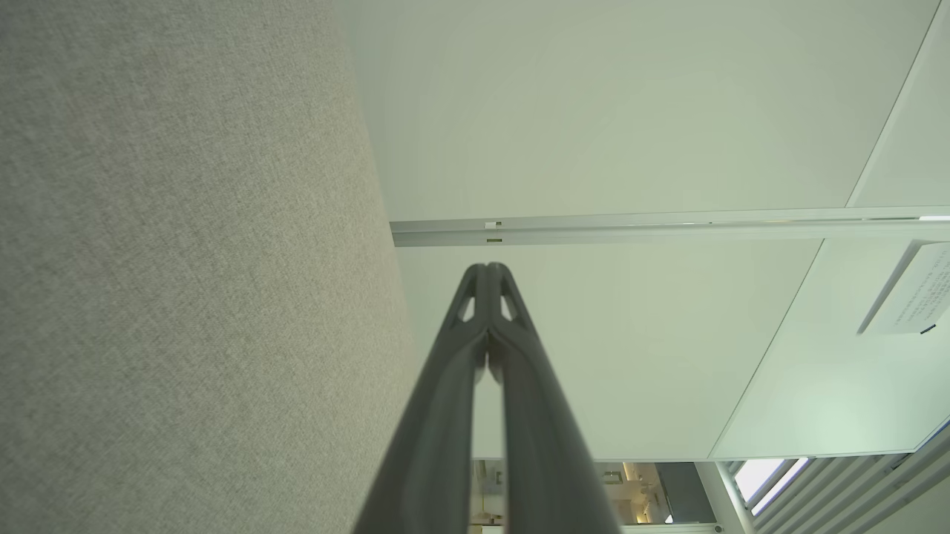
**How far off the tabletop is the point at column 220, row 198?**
0 millimeters

